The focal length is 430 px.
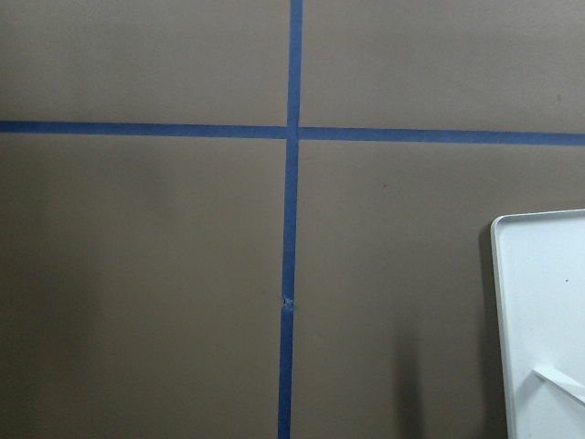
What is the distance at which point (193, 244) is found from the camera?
0.33 m

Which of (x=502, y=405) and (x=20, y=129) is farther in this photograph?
(x=20, y=129)

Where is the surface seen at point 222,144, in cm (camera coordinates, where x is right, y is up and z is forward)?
(-5.6, 6.2, 33.6)

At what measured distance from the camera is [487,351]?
32.3 cm

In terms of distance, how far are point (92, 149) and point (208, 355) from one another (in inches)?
7.38

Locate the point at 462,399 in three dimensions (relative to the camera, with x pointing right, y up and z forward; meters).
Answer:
(0.129, -0.135, 0.323)

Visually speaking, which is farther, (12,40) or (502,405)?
(12,40)

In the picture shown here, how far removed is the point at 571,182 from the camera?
0.32m

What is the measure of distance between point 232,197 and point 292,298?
92 millimetres

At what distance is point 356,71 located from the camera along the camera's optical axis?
0.33 m

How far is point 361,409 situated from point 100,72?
0.34 meters

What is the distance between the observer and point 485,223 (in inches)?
12.85

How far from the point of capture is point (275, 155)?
1.096 feet

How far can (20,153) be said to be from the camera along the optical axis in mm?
342

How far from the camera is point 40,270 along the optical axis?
1.108 feet

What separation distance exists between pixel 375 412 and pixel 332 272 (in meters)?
0.11

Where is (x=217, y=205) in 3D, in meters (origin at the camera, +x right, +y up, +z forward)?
(-0.060, 0.013, 0.335)

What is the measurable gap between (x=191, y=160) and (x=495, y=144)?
23.7 centimetres

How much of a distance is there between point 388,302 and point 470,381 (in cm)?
8.6

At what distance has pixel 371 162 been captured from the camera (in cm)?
33.1
